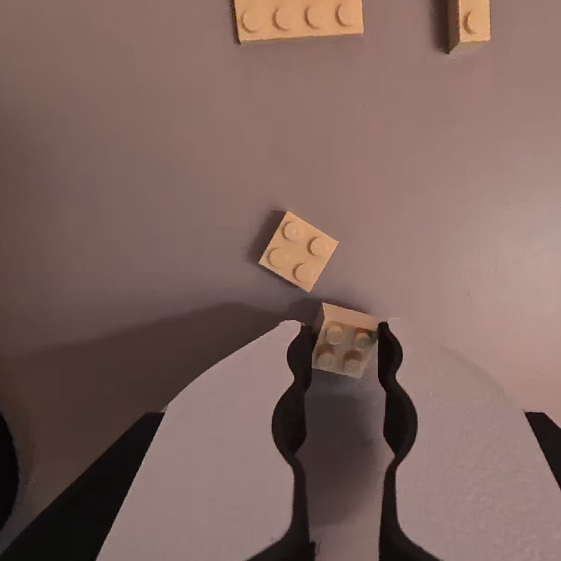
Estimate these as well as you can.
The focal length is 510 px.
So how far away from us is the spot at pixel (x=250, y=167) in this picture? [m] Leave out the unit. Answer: 0.150
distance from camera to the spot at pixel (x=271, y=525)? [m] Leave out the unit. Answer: 0.069
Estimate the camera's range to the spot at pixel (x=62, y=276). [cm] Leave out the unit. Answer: 15.4
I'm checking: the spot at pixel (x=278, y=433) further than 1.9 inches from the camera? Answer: yes
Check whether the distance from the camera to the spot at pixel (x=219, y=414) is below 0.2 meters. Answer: yes
